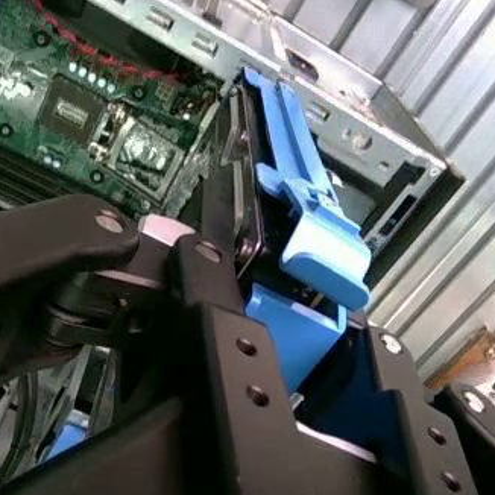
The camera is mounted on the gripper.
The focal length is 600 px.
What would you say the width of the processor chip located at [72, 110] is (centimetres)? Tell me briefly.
Something like 4.0 centimetres.
